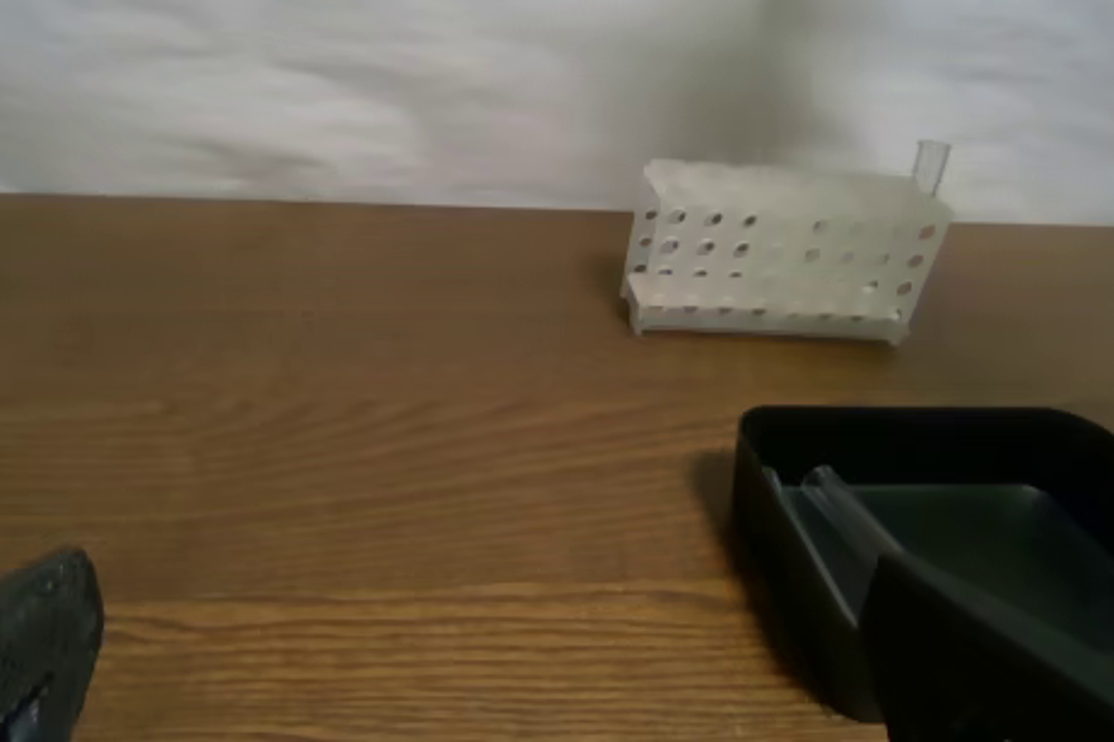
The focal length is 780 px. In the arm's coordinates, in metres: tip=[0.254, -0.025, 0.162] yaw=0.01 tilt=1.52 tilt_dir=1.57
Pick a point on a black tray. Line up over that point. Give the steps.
Black tray: pixel (1009, 490)
Going straight down, the gripper lands: below the picture
Offset right in the picture ≈ 0.269 m
Offset up in the picture ≈ 0.228 m
Picture right, in the arm's axes = (cos(yaw), sin(yaw)) = (cos(0.01), sin(0.01)) = (1.000, 0.010)
Picture up, in the arm's axes = (-sin(yaw), cos(yaw)) = (-0.010, 1.000)
Move = offset right × picture right + offset up × picture up = 0.269 × (1.000, 0.010) + 0.228 × (-0.010, 1.000) = (0.267, 0.231) m
Target = tip + move = (0.254, -0.025) + (0.267, 0.231) = (0.521, 0.206) m
Distance to move = √(0.267² + 0.231²) = 0.353 m
Lined up before moving (within 0.02 m)? 0.353 ≥ 0.02, so no
